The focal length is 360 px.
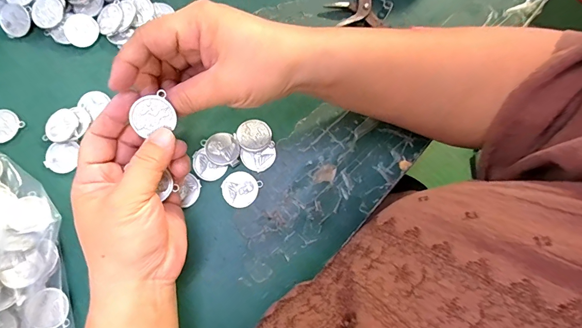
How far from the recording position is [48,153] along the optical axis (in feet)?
0.932

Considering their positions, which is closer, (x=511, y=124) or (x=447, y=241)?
(x=447, y=241)

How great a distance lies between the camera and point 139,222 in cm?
19.6

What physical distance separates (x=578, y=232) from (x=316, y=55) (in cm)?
15.9

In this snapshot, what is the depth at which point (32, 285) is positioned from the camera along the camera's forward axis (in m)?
0.251

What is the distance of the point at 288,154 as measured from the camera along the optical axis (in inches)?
12.15

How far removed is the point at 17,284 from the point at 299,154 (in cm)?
23.8

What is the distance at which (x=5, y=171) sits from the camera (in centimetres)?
27.4

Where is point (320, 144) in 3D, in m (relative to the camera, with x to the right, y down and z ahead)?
(0.024, -0.017, 0.313)

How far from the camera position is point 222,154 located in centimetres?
29.7

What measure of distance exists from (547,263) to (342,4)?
259 millimetres

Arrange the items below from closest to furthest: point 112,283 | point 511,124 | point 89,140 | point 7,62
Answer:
point 112,283 → point 89,140 → point 511,124 → point 7,62

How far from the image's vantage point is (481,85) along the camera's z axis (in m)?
0.258

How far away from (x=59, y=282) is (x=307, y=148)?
0.223m

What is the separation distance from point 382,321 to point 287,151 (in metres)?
0.156

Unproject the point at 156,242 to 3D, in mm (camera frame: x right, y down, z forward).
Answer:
(-80, 47, 207)

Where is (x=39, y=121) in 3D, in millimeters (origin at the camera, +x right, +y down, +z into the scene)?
(-222, -37, 292)

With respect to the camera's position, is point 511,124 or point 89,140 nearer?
point 89,140

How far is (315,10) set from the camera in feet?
1.114

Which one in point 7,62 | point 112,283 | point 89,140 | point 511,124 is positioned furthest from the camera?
point 7,62

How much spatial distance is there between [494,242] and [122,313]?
0.206m

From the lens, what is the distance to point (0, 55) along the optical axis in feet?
0.983

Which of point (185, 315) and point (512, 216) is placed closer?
point (512, 216)
